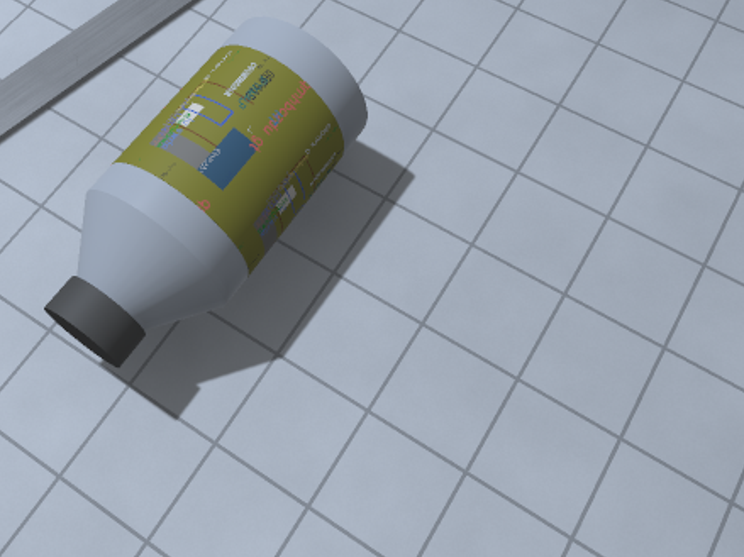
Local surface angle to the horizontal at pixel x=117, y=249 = 34°
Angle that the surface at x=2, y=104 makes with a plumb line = 90°
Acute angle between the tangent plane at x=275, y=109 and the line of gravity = 65°
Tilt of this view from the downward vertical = 24°
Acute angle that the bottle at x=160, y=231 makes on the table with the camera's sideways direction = 57°
